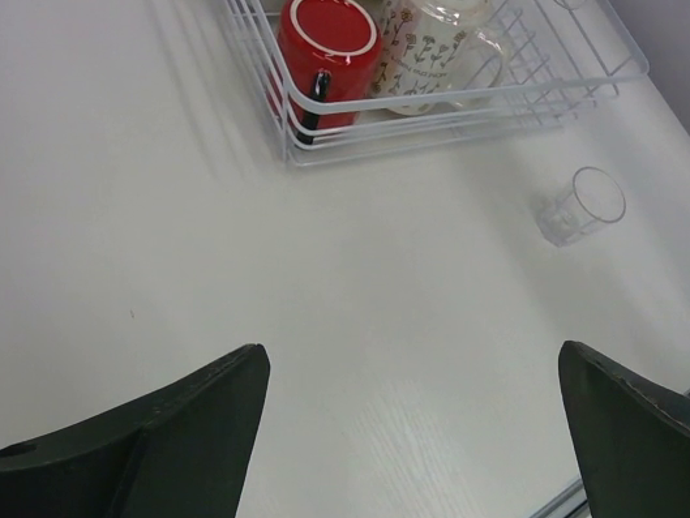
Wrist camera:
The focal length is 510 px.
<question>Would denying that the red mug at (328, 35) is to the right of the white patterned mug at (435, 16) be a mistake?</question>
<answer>no</answer>
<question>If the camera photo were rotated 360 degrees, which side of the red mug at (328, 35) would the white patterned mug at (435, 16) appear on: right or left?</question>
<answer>right</answer>
